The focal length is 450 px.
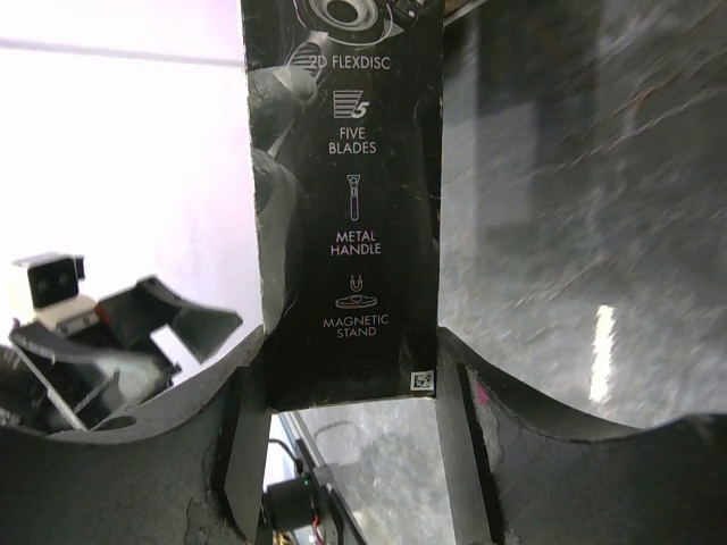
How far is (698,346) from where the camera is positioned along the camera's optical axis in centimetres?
13.3

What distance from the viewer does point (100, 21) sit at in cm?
65.9

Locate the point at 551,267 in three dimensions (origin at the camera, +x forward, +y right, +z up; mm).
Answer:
(184, 79, 3)

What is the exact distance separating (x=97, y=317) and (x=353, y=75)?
0.372 meters

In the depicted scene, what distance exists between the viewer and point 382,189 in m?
0.119

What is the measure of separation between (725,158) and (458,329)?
0.503ft

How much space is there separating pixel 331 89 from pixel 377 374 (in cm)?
7.9

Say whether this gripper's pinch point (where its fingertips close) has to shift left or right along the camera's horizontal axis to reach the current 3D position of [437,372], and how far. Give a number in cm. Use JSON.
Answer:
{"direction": "right", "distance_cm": 2.5}

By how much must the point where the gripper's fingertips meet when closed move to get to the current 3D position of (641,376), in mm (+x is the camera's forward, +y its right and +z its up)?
(2, 98, -15)

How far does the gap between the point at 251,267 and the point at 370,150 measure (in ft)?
2.401

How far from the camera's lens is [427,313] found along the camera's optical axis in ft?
0.417

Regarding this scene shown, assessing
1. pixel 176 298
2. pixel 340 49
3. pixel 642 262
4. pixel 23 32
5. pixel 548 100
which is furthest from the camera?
pixel 23 32

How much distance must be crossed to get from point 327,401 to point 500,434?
6.4 cm

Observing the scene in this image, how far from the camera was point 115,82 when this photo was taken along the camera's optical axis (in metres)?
0.683

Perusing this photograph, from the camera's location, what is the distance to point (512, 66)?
19.3 centimetres

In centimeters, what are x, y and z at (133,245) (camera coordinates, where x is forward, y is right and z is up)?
(74.1, -38.2, 4.7)

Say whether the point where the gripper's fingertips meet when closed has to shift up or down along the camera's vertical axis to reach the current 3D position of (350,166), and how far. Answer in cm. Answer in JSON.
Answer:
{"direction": "up", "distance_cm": 4.9}

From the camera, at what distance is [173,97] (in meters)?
0.715

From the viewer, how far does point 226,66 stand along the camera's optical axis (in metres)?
0.732

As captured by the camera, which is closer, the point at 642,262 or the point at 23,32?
the point at 642,262

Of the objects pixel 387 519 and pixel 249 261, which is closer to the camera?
pixel 387 519

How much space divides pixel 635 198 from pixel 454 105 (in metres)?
0.116

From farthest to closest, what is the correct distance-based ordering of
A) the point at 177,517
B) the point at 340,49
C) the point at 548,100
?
the point at 548,100, the point at 340,49, the point at 177,517

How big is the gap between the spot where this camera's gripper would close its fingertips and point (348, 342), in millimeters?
24

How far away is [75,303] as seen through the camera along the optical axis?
390 mm

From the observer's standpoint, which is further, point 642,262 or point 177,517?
point 642,262

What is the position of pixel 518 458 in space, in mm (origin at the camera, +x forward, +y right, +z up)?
(67, 24, -28)
